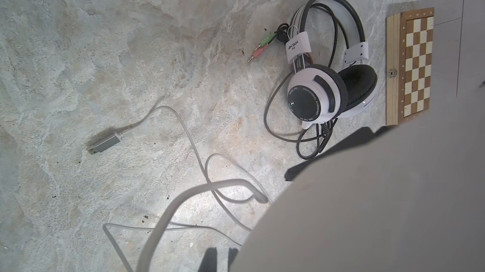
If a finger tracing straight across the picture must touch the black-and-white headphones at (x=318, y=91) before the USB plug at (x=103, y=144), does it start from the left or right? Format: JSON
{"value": "right"}
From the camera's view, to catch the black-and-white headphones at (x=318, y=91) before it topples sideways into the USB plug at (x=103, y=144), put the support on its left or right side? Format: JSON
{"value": "left"}
